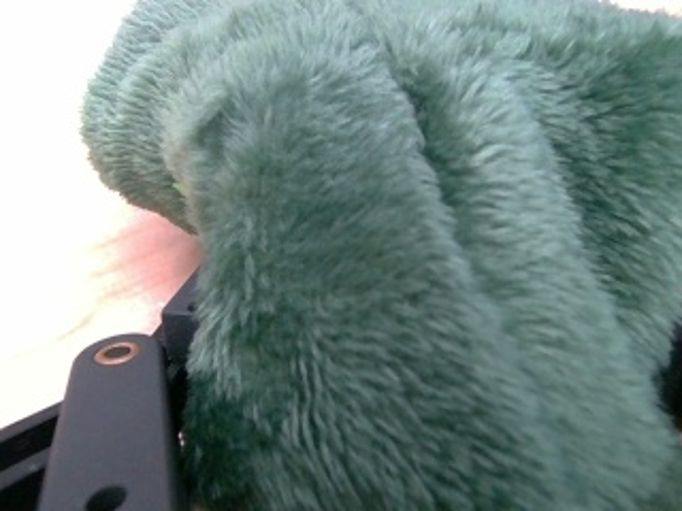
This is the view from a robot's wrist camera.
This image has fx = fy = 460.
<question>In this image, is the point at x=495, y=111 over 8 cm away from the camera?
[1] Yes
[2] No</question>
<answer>[2]</answer>
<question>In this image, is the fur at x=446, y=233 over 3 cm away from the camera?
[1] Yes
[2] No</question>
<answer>[1]</answer>
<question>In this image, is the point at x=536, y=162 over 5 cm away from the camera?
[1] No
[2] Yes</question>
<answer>[2]</answer>
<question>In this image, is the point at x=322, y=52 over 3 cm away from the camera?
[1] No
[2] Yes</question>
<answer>[2]</answer>
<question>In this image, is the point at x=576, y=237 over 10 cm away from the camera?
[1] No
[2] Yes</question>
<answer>[1]</answer>
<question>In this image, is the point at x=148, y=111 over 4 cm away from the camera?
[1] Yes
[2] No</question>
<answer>[1]</answer>
